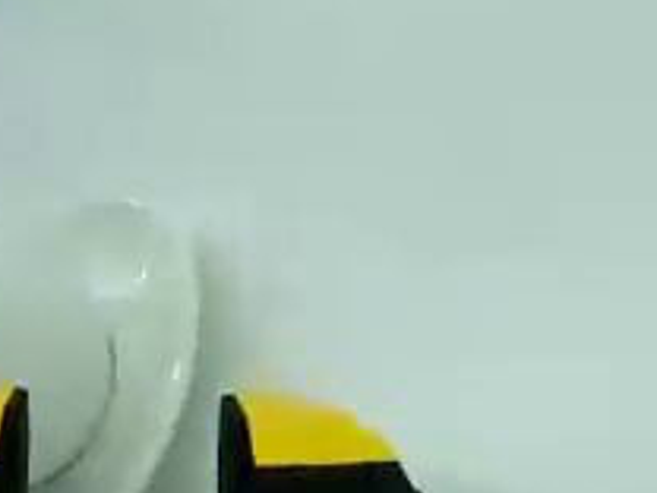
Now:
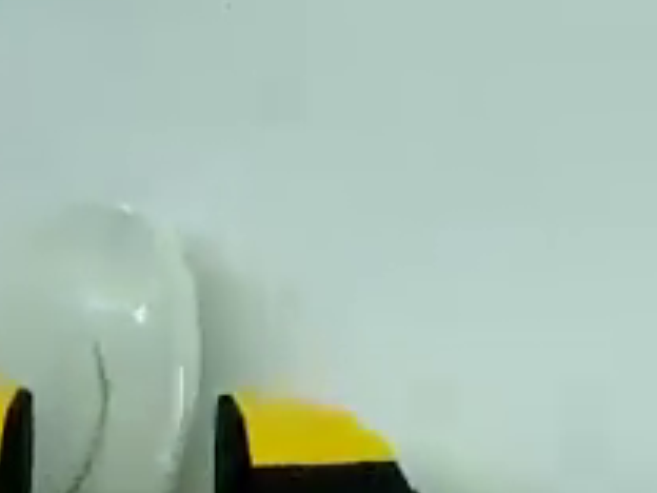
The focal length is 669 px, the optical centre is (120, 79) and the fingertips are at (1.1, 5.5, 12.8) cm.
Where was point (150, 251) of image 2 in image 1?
[161, 254]
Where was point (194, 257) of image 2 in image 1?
[202, 263]
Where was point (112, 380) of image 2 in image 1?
[120, 373]
